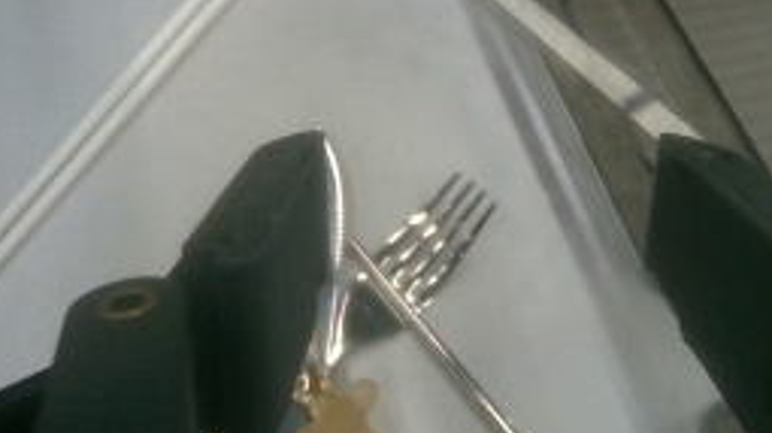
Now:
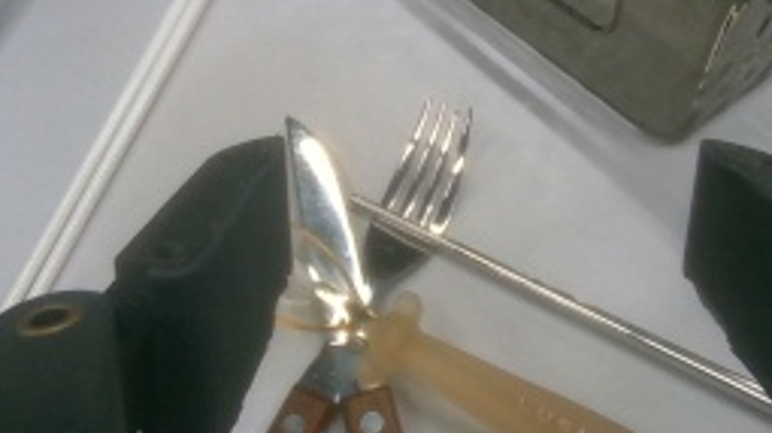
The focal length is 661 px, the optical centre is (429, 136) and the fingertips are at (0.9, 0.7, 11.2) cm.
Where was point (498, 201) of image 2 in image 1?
[485, 292]
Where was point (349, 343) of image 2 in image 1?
[299, 404]
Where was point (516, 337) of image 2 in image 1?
out of view
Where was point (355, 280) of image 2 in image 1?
[328, 333]
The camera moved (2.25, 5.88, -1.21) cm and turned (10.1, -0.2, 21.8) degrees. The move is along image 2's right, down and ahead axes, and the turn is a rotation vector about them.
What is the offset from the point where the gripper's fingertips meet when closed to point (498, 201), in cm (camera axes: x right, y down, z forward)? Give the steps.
Match in image 1: (485, 292)
Lens distortion: small
Without the rotation = (485, 292) rotated by (-10.1, 0.2, -21.8) degrees = (570, 384)
Shift in y = 384 − 201 = 183 px
Pixels from centre = 384 − 136 = 248 px
Depth = (focal length × move down − pixels from centre × move ahead) ÷ shift = (661 × 5.88 − 248 × (-1.21)) ÷ 183 = (3886.68 − (-300.08)) ÷ 183 = 4186.76 ÷ 183 = 22.9 cm
Right of the camera = (x − centre x) × depth ÷ focal length = (498 − 429) × 22.9 ÷ 661 = 2.4 cm
Down from the camera = (y − centre y) × depth ÷ focal length = (201 − 136) × 22.9 ÷ 661 = 2.3 cm
Offset = (right, down, depth) − fingertips = (2.4, 2.3, 22.9) − (0.9, 0.7, 11.2) = (1.5, 1.6, 11.7) cm
Between the fingers? no
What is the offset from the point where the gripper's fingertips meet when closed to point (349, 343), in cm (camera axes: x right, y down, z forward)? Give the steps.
Match in image 1: (299, 404)
Lens distortion: small
Without the rotation = (299, 404) rotated by (-10.1, 0.2, -21.8) degrees = (432, 582)
Shift in y = 582 − 343 = 239 px
Pixels from centre = 582 − 136 = 446 px
Depth = (focal length × move down − pixels from centre × move ahead) ÷ shift = (661 × 5.88 − 446 × (-1.21)) ÷ 239 = (3886.68 − (-539.66)) ÷ 239 = 4426.34 ÷ 239 = 18.5 cm
Right of the camera = (x − centre x) × depth ÷ focal length = (349 − 429) × 18.5 ÷ 661 = -2.2 cm
Down from the camera = (y − centre y) × depth ÷ focal length = (343 − 136) × 18.5 ÷ 661 = 5.8 cm
Offset = (right, down, depth) − fingertips = (-2.2, 5.8, 18.5) − (0.9, 0.7, 11.2) = (-3.1, 5.1, 7.3) cm
Between the fingers? no
